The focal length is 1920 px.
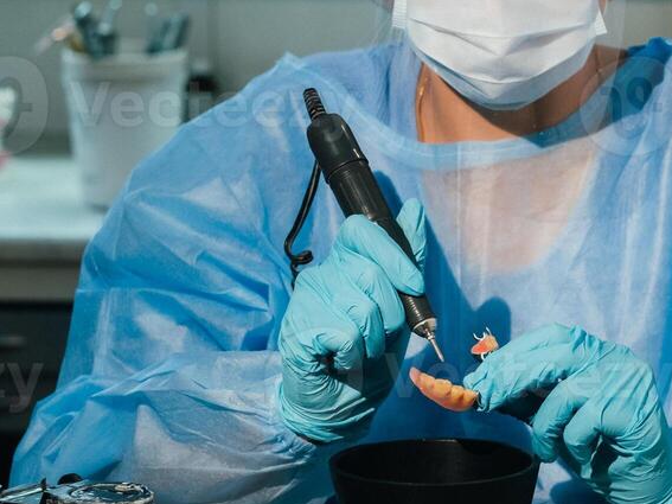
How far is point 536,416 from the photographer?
1235 millimetres

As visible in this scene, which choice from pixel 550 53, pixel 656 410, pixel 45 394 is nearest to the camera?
pixel 656 410

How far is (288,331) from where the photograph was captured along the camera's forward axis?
126 cm

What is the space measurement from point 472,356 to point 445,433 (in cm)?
6

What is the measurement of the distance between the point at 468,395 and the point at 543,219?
0.28 m

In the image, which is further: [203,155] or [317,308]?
[203,155]

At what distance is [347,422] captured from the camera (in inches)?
50.9

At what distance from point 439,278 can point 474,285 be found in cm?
3

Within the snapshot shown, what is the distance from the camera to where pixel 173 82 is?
8.57 feet

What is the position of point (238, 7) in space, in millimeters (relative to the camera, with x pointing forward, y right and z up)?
(2877, -146, 367)

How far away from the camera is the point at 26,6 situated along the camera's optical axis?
2.92 metres

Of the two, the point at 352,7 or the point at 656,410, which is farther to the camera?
the point at 352,7

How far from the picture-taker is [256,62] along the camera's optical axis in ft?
9.49

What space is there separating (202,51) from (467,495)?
1823 millimetres

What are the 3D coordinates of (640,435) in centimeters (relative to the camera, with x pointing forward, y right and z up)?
(121, 19, -12)

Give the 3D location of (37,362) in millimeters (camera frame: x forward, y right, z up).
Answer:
(2464, -380, -140)

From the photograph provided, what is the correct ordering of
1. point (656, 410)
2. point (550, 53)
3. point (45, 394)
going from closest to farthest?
point (656, 410) < point (550, 53) < point (45, 394)

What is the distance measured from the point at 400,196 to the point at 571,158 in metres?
0.14

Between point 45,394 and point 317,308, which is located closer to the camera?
point 317,308

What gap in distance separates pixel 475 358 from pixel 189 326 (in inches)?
8.6

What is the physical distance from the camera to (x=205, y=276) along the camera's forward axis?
1.46 m

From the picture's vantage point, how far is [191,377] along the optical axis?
1.36m

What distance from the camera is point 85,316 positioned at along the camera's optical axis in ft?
4.94
